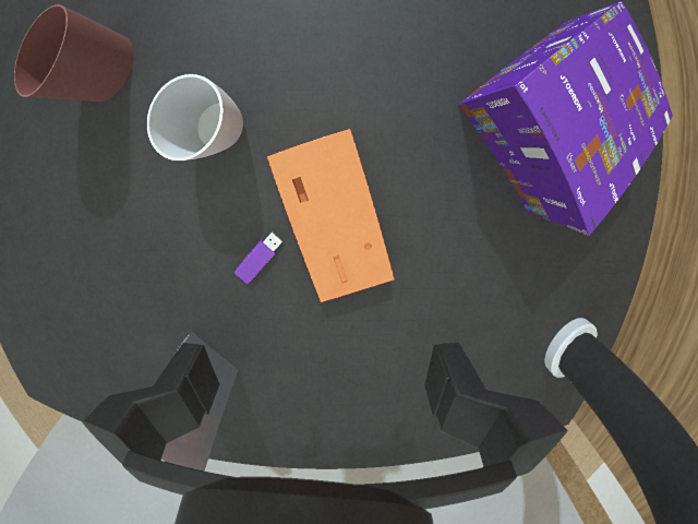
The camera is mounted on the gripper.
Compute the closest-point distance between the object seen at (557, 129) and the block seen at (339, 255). About 9.9 cm
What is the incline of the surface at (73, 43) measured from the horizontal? About 89°
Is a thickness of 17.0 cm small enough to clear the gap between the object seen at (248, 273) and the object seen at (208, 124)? No
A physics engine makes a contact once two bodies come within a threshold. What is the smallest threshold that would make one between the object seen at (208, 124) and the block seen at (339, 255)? About 3.0 cm
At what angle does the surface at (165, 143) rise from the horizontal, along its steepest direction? About 87°
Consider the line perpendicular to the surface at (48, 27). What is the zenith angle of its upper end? About 89°
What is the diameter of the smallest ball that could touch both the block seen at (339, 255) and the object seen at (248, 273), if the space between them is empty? About 1.6 cm
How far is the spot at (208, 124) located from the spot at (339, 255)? About 15.6 cm
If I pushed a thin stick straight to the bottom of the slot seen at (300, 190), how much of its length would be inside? About 1.1 cm
